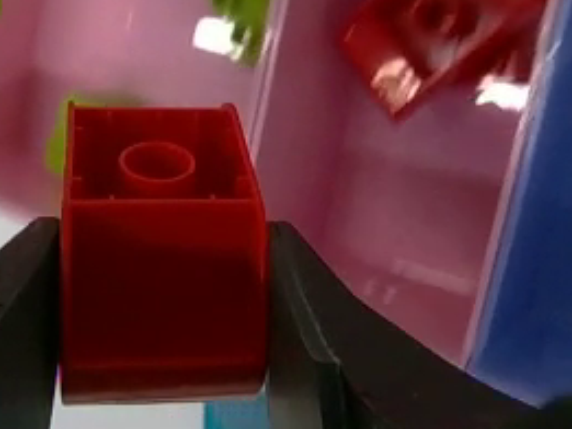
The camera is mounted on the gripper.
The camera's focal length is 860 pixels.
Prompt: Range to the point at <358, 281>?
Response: 0.291 meters

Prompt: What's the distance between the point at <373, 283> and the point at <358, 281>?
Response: 0.005 meters

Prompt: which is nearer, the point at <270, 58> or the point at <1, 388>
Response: the point at <1, 388>

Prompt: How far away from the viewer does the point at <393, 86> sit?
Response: 0.256 meters

